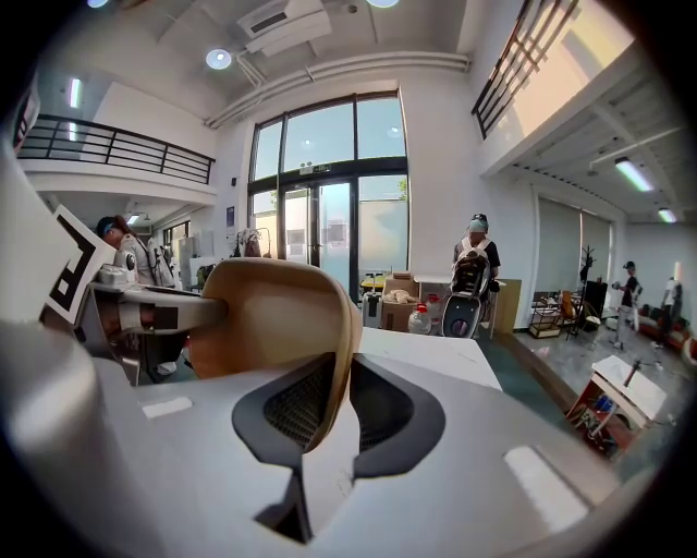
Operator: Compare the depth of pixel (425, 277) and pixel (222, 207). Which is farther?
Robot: Pixel (222, 207)
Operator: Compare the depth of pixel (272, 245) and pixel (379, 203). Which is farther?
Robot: Pixel (272, 245)
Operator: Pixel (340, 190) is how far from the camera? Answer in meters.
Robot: Roughly 2.80 m
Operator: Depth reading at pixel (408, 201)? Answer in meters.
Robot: Roughly 2.47 m
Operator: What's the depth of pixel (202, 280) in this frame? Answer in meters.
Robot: Roughly 2.83 m
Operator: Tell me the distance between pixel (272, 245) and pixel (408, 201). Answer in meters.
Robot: Roughly 2.76 m
